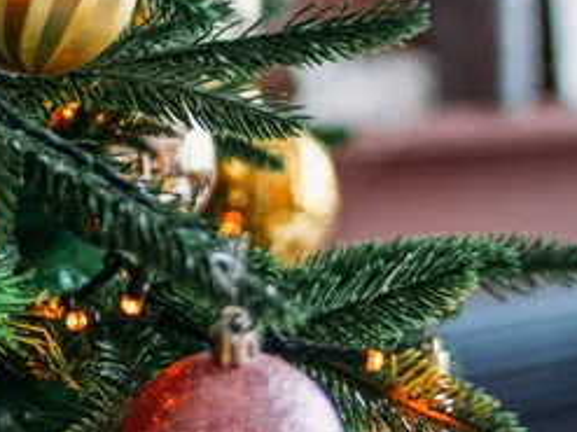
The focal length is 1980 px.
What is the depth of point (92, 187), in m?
0.575
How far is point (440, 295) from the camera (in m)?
0.631
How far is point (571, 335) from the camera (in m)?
1.866
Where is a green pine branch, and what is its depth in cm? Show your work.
Position in the image: (281, 45)
Edge pixels: (101, 73), (426, 19)
Apparent span = √((426 − 101)² + (73 − 19)²) = 329 px
True span ≈ 10.7 cm
Distance from the camera = focal length × true span / apparent span = 1980 × 10.7 / 329 = 64.4 cm
